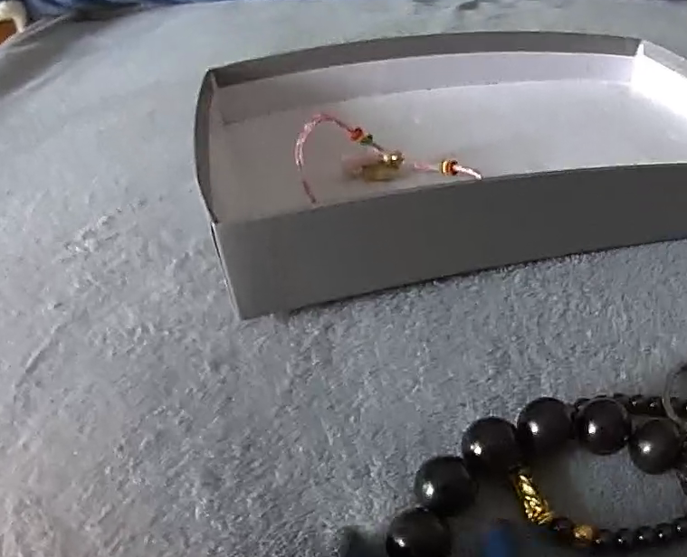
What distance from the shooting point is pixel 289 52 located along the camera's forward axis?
30.5 cm

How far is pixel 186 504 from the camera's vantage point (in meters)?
0.128

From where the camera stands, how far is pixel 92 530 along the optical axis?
4.89 inches

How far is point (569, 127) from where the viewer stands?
0.923 feet

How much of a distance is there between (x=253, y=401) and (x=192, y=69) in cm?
37.9

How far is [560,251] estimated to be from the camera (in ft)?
0.610

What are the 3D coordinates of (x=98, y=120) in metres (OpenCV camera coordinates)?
(-0.181, -0.124, 0.375)

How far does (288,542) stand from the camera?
11.7cm

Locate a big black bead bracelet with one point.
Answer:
(522,515)

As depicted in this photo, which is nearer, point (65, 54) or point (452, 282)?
point (452, 282)

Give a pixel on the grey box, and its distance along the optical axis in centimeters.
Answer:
(522, 226), 17.5 centimeters

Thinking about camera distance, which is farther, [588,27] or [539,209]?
[588,27]

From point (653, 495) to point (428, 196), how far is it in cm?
10.2

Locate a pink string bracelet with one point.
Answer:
(386,158)

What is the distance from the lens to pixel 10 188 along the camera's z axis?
0.306 m

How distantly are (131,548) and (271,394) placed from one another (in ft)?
0.189

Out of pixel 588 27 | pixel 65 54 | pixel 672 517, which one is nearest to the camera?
pixel 672 517

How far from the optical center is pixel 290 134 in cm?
29.1

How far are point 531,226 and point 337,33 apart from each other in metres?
0.383

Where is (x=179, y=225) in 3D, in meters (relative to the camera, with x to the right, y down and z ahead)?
(-0.070, -0.025, 0.234)
